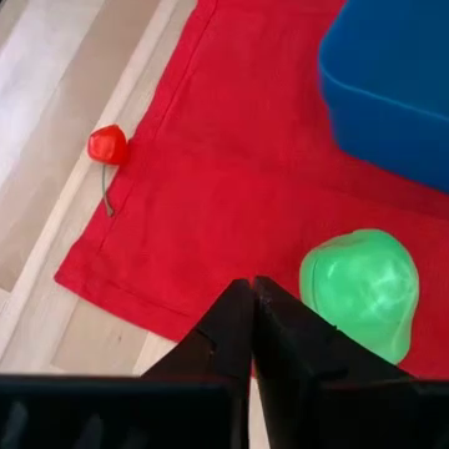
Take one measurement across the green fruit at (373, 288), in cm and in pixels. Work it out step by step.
True span: about 4.8 cm
Edges: (315, 247), (413, 316)
Span in pixels = sqrt((413 - 315)^2 + (316 - 247)^2) = 120 px
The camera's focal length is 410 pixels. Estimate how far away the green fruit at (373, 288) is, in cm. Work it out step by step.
Distance from the camera = focal length * true span / span in pixels = 410 * 4.8 / 120 = 16.4 cm
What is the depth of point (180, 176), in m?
0.241
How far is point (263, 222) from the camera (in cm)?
22.1
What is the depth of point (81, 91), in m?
0.282
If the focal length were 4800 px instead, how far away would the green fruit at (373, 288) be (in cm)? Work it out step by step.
Distance from the camera = focal length * true span / span in pixels = 4800 * 4.8 / 120 = 192.0 cm
